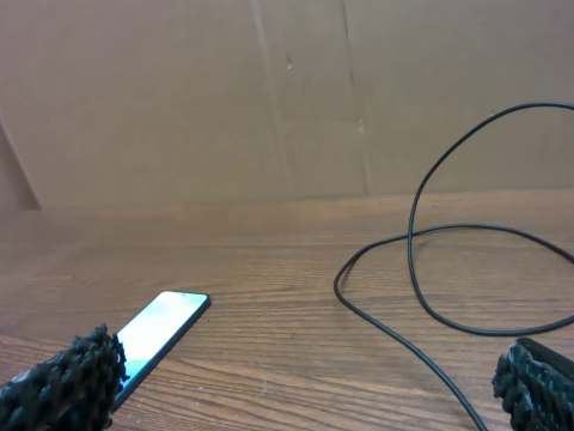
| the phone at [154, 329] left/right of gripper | left |
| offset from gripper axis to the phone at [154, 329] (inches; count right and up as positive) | [-7.0, -8.3] |
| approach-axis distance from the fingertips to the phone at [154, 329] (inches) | 9.8 |
